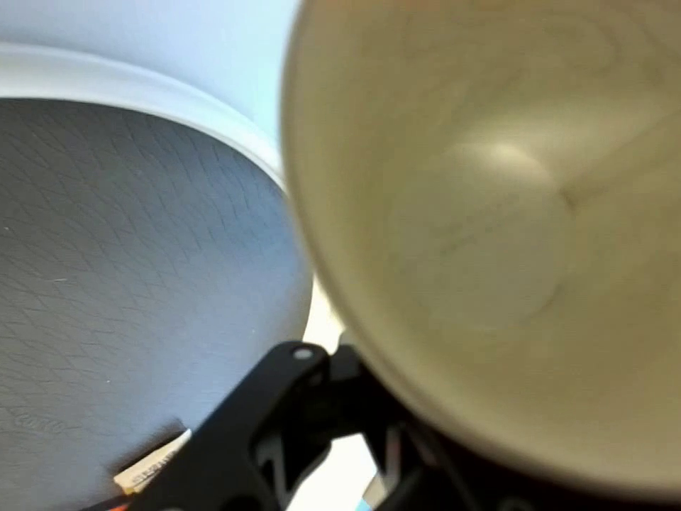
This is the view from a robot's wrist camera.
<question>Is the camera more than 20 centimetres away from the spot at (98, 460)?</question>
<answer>yes</answer>
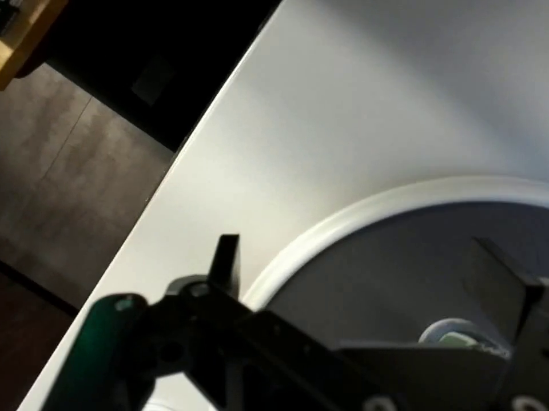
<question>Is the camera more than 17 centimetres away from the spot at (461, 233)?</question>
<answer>yes</answer>
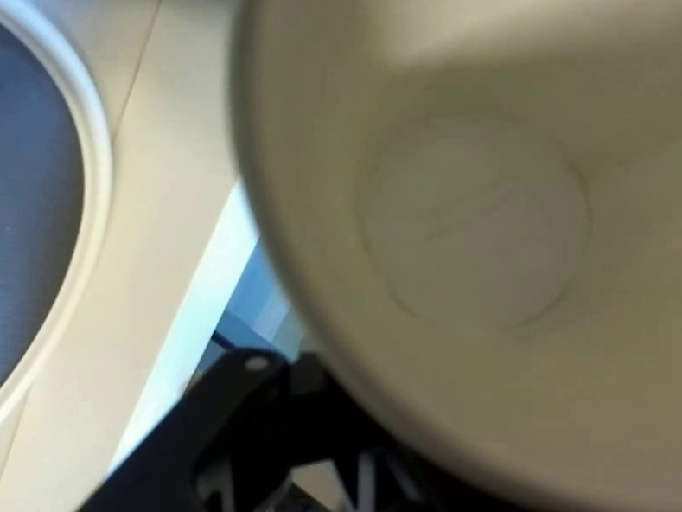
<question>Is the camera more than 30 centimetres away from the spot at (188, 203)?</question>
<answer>yes</answer>
